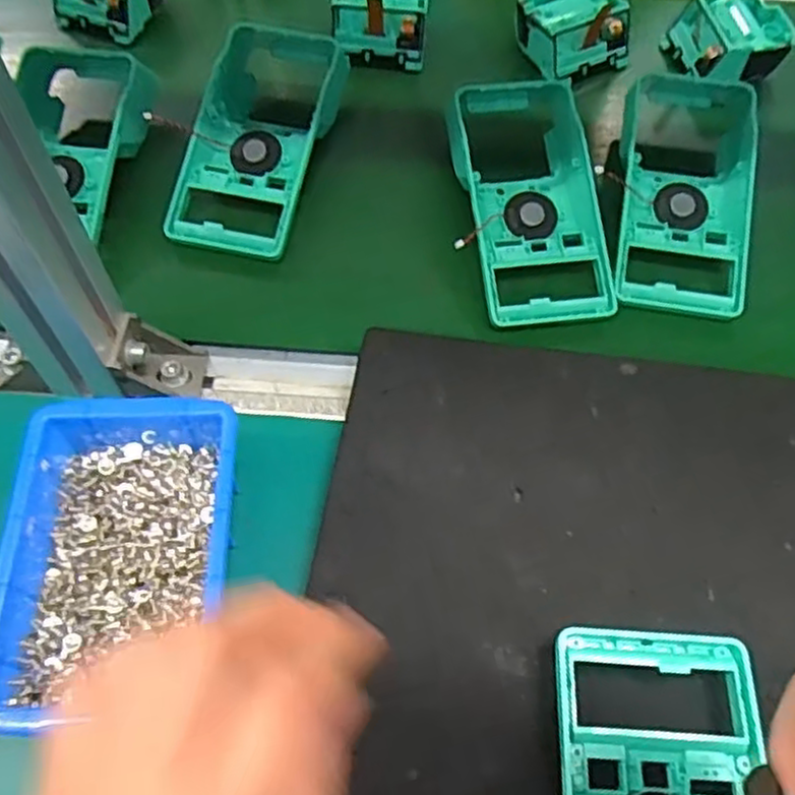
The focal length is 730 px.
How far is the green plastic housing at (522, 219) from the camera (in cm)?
48.6
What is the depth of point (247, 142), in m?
0.483
